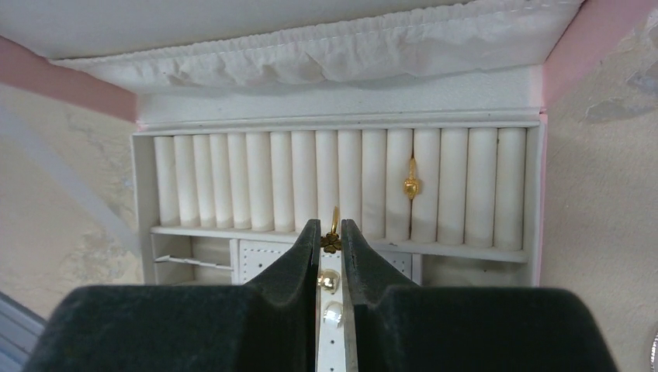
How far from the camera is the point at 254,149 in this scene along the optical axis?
0.650 feet

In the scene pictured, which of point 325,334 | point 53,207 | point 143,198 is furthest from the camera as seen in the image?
point 53,207

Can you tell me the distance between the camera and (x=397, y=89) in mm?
158

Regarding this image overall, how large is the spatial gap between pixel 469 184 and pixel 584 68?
70mm

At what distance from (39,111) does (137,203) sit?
24.6 centimetres

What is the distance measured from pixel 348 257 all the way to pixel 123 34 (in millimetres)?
128

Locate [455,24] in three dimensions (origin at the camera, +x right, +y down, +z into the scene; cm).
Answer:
(3.9, -5.5, 10.9)

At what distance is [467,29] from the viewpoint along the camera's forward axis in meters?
0.110

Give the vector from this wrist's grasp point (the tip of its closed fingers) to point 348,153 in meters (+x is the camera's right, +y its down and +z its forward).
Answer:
(0.009, -0.036, 0.033)

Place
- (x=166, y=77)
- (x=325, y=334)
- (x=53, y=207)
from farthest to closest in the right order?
(x=53, y=207) → (x=325, y=334) → (x=166, y=77)

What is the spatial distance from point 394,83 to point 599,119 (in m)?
0.141

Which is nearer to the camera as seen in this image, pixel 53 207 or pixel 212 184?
pixel 212 184

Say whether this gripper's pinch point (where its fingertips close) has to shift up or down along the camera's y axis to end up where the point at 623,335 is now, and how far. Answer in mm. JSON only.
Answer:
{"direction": "down", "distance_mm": 78}

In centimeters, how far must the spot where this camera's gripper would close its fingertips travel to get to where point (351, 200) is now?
3.8

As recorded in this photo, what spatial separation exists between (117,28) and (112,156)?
0.231m

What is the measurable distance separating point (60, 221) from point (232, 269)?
275 mm

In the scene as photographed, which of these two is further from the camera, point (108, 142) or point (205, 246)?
point (108, 142)

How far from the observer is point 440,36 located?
11.4 cm

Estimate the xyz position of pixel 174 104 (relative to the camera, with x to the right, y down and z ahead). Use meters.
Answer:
(-0.094, -0.051, 0.196)

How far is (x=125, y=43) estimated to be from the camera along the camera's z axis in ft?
0.467

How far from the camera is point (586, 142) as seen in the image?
0.680 feet

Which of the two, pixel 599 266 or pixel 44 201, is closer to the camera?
pixel 599 266

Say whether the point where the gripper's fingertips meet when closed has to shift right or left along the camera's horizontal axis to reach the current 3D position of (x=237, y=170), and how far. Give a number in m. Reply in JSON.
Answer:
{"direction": "left", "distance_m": 0.057}

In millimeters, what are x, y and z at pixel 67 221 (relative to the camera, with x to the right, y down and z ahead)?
(-281, 31, 350)

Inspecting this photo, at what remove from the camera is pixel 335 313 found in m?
0.187

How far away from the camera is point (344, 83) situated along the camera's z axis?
166mm

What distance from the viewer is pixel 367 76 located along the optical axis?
5.68 inches
